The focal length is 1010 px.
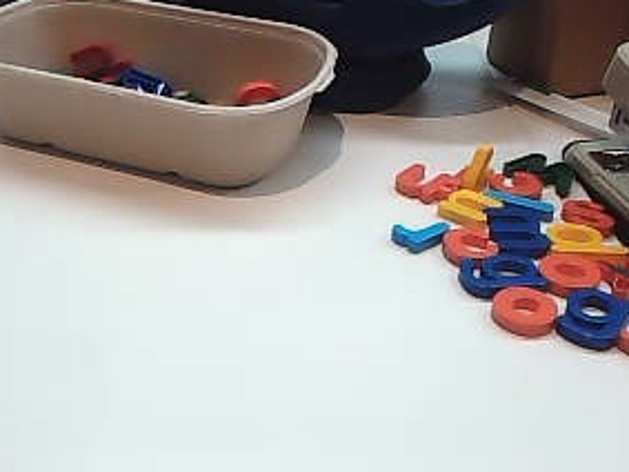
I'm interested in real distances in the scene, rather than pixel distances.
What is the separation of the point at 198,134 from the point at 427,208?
0.11 meters

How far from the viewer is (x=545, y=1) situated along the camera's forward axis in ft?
1.82

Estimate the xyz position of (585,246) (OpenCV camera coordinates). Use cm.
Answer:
(11.3, 0.4, 43.4)

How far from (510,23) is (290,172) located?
0.602ft

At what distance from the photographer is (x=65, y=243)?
1.388 ft

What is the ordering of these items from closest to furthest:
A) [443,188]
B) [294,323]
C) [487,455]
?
[487,455] < [294,323] < [443,188]

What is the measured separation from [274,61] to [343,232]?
121 mm

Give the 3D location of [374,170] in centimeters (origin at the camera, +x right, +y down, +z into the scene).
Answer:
(2.9, -3.2, 49.4)

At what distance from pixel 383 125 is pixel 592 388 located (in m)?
0.21

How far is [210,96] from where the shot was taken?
1.777 ft

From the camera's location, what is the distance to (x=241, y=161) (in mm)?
458

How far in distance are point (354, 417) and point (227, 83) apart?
0.25m

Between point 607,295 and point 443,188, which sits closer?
point 607,295

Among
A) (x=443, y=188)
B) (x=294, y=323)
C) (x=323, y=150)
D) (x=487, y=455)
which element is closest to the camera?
(x=487, y=455)

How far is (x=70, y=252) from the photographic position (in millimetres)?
418

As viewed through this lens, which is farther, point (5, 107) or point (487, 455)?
point (5, 107)

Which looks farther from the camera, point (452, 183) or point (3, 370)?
point (452, 183)

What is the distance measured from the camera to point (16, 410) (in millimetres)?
336

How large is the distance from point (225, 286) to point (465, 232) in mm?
109

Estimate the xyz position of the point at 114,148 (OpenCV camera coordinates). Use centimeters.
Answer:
(-9.5, -4.2, 47.3)

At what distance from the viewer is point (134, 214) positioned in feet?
1.46

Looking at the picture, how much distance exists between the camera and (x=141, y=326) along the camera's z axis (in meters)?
0.38

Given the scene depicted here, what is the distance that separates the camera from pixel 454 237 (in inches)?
17.19
